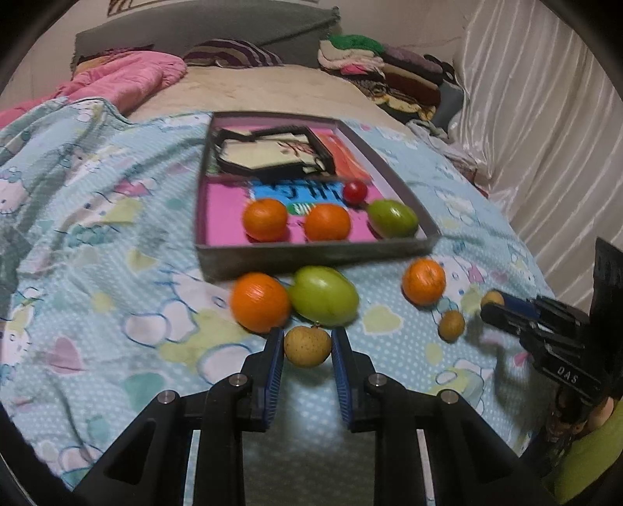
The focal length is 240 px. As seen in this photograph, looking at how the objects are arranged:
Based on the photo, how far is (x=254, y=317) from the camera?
0.141 metres

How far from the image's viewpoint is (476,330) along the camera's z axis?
191mm

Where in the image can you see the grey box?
[311, 255]

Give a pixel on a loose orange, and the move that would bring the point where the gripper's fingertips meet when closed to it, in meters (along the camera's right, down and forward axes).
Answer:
(424, 280), offset (0.094, -0.028, 0.050)

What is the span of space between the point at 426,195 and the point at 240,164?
0.260 meters

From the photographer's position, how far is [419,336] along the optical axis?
0.579ft

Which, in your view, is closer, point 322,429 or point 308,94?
point 322,429

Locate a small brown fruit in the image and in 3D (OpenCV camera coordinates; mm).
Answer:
[307,346], at (-1, 35, 111)

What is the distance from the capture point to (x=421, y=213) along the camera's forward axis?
0.790 ft

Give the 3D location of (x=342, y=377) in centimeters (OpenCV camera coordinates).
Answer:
(1.3, 4.0, 8.5)

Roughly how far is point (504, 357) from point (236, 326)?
0.248 metres

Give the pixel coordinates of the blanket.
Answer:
(97,280)

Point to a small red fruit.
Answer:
(355,191)

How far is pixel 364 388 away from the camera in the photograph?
3.00 inches

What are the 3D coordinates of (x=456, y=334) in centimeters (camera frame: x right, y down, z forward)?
(12.8, 5.5, 17.6)

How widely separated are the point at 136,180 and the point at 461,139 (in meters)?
1.863

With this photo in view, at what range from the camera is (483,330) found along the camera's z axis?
191 millimetres

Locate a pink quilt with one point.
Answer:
(129, 78)

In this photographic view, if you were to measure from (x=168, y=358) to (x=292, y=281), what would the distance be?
10.5cm

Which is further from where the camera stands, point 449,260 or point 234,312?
point 449,260

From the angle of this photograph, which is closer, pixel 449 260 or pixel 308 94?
pixel 449 260

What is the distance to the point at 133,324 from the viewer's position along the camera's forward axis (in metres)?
0.113

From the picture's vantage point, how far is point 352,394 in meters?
0.075
